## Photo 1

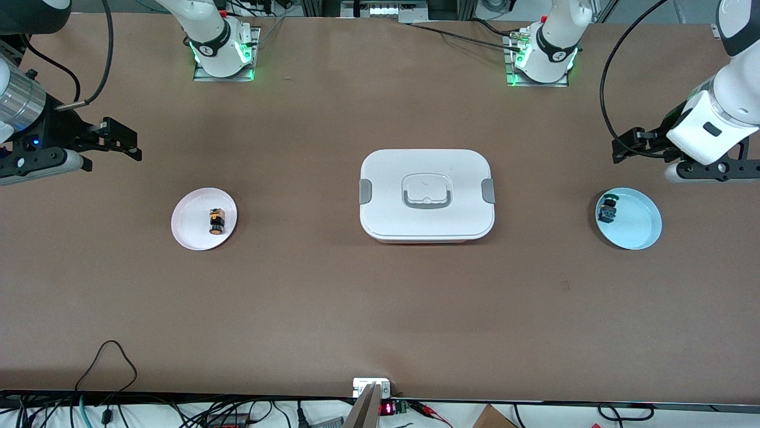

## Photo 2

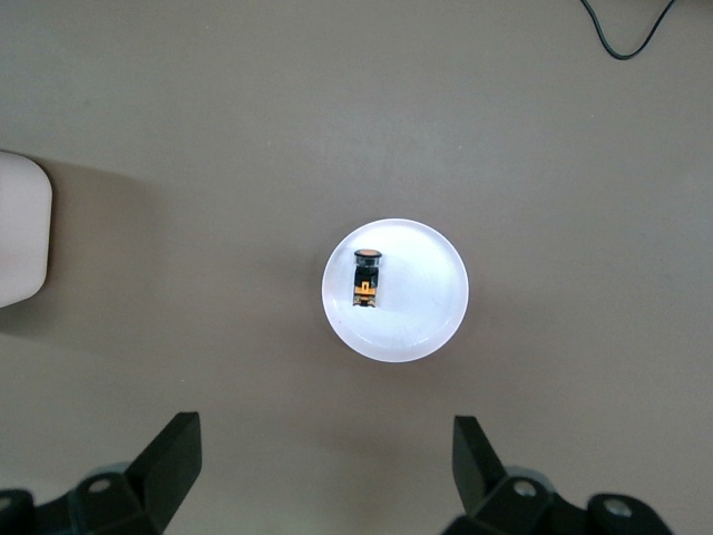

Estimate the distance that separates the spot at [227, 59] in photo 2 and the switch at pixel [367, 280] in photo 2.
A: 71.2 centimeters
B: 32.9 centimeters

B: 32.9 centimeters

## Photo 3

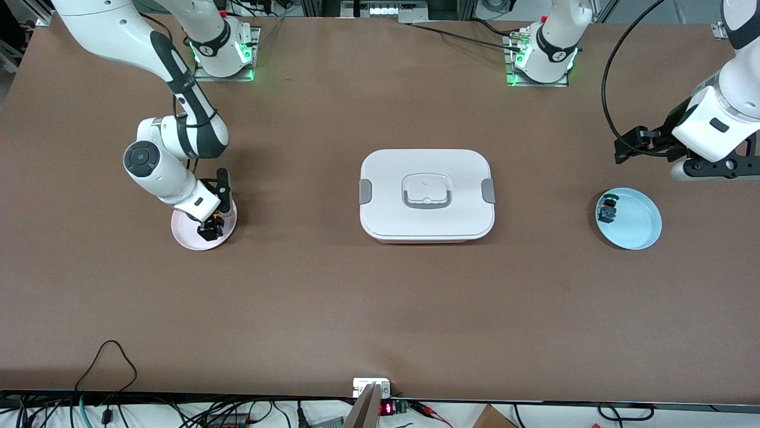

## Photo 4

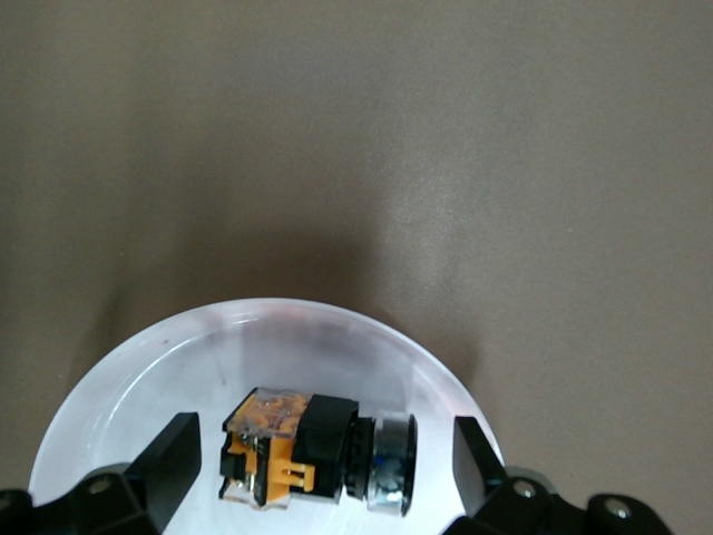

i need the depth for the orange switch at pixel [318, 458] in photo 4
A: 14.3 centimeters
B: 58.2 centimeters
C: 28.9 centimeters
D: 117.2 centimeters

A: 14.3 centimeters

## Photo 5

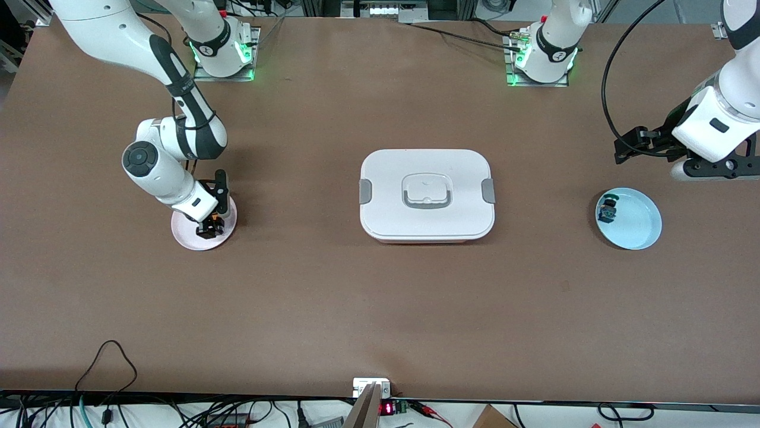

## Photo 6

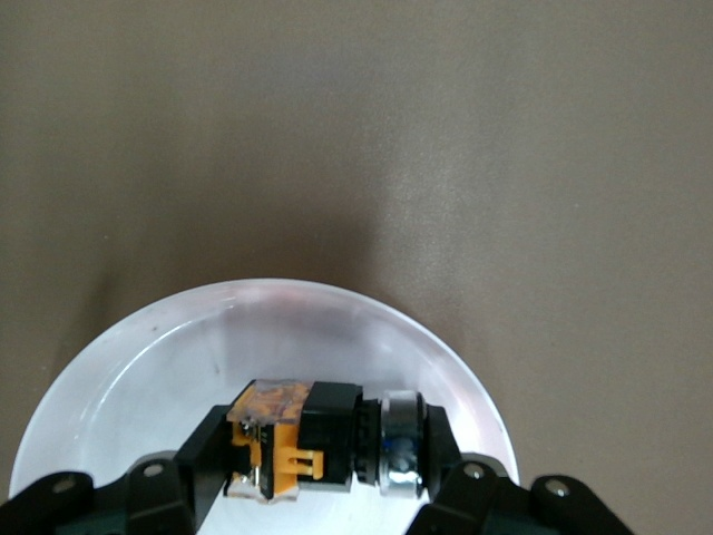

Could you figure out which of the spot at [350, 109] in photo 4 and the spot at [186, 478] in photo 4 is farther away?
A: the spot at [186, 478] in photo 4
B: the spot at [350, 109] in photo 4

B: the spot at [350, 109] in photo 4

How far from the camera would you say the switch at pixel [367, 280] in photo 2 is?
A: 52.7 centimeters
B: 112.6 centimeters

A: 52.7 centimeters

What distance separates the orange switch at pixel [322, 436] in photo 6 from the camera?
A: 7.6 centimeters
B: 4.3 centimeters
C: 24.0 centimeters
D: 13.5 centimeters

D: 13.5 centimeters

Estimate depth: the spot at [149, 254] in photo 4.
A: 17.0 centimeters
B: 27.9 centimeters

A: 17.0 centimeters

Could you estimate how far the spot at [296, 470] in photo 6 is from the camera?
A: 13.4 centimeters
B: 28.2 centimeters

A: 13.4 centimeters

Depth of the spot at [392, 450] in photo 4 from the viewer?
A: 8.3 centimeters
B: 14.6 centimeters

B: 14.6 centimeters

